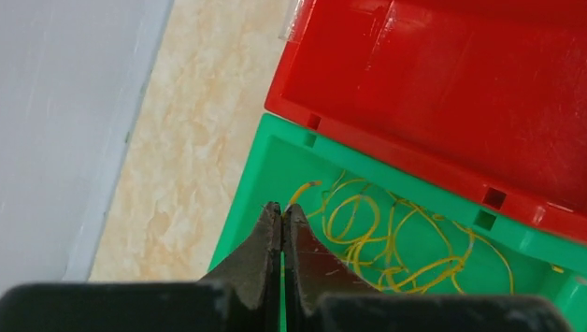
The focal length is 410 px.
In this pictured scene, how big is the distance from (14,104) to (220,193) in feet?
0.667

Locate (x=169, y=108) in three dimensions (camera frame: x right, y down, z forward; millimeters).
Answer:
(-120, -56, 386)

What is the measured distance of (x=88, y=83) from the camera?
15.58 inches

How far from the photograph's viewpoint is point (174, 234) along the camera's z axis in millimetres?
377

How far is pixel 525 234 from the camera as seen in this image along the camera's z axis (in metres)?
0.153

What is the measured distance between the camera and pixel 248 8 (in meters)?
0.335

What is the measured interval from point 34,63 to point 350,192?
0.301m

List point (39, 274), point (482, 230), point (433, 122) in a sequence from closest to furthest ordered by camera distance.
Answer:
1. point (482, 230)
2. point (433, 122)
3. point (39, 274)

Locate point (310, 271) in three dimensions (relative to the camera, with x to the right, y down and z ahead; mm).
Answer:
(3, 22, 83)

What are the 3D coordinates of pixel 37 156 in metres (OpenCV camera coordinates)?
(-0.253, -0.009, 0.391)

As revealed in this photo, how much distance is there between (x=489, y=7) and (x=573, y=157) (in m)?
0.094

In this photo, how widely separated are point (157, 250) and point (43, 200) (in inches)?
5.53

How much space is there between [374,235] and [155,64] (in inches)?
10.87

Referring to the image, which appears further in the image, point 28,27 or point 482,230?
point 28,27

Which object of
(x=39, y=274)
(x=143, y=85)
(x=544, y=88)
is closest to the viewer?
(x=544, y=88)

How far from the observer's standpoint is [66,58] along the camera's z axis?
0.370 m

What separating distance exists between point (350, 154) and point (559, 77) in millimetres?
121

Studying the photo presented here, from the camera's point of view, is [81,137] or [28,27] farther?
[81,137]

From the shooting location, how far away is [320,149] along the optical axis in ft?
0.667

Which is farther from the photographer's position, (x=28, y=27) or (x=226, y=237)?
(x=28, y=27)

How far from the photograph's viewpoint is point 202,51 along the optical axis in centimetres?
36.4

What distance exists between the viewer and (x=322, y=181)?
27.8cm

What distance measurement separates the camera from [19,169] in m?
0.382
